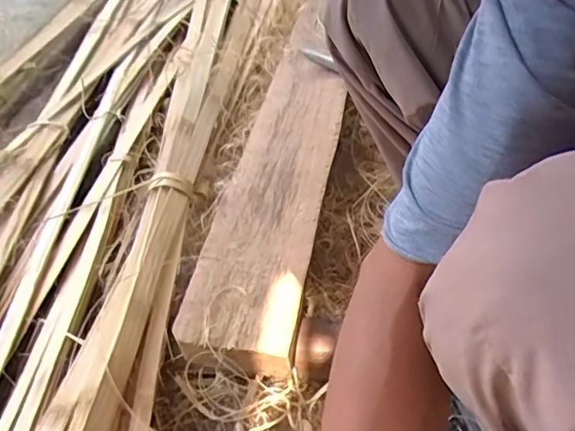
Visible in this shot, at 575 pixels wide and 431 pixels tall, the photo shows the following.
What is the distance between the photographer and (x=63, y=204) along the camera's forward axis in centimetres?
78.5

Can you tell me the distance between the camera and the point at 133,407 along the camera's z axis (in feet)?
1.687

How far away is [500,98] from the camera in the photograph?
244mm

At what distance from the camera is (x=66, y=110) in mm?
870

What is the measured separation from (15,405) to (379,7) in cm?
56.0

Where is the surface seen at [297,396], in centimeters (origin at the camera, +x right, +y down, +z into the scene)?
(1.1, 19.0, 54.2)

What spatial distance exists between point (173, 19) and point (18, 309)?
2.053 feet

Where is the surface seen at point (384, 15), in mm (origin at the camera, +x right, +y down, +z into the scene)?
(69, -142, 367)

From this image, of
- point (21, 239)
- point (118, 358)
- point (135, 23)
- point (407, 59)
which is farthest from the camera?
point (135, 23)

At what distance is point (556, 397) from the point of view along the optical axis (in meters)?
0.165

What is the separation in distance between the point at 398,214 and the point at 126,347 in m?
0.366

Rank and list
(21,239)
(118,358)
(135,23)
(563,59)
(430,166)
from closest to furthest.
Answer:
(563,59) < (430,166) < (118,358) < (21,239) < (135,23)

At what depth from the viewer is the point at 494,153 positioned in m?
0.250

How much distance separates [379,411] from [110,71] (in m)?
0.876

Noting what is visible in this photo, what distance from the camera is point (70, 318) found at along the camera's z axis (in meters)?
0.652

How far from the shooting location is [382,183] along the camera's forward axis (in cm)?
75.3

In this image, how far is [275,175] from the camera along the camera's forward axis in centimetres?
67.4

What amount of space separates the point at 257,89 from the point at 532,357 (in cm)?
78.1

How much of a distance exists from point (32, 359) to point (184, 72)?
0.515m

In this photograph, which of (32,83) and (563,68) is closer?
(563,68)

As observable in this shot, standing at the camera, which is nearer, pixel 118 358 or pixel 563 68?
pixel 563 68

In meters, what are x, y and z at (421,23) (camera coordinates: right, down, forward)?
(0.096, -0.138, 0.370)

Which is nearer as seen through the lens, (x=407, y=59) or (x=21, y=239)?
(x=407, y=59)
